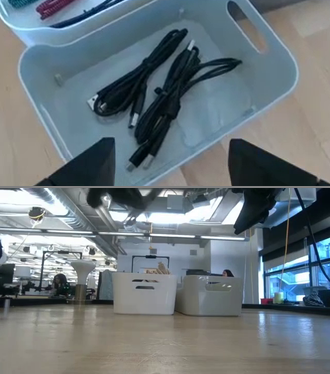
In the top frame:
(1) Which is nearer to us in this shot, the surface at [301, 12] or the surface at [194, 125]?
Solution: surface at [194, 125]
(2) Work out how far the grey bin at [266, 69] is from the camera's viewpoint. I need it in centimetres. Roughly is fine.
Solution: 29
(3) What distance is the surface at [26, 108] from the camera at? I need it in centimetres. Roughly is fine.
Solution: 31
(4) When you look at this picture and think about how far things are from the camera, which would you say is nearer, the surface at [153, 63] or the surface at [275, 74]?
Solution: surface at [275, 74]
